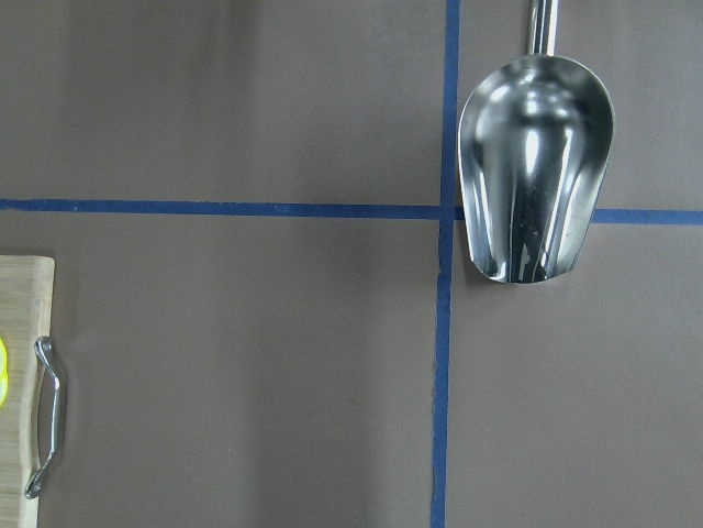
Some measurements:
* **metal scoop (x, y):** (535, 165)
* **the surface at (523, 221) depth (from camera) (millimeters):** 343
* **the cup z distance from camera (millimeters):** Cup not found
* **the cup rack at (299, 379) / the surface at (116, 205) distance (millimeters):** No cup rack visible
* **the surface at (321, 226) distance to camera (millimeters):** 380
